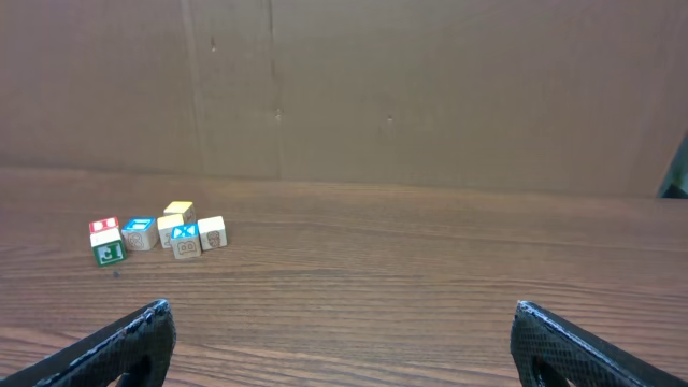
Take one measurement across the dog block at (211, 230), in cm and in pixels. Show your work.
Real size ≈ 3.7 cm
Endpoints: (209, 218), (215, 247)
Apparent size = √((215 - 209)² + (247 - 218)²) = 30 px
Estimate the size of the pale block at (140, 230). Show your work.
Real size ≈ 4.1 cm
Endpoints: (140, 217), (140, 249)
Apparent size = 249 - 217 = 32 px
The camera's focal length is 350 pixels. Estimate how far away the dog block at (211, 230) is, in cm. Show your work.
Depth = focal length · real size / apparent size = 350 · 3.7 / 30 = 43.2 cm
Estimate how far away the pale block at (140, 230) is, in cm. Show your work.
Depth = focal length · real size / apparent size = 350 · 4.1 / 32 = 44.8 cm
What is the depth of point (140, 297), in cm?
36.4
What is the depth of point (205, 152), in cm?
64.6
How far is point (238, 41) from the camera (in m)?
0.56
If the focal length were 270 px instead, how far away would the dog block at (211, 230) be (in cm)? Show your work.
Depth = focal length · real size / apparent size = 270 · 3.7 / 30 = 33.3 cm
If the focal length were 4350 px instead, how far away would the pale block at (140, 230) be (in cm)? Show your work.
Depth = focal length · real size / apparent size = 4350 · 4.1 / 32 = 557.3 cm
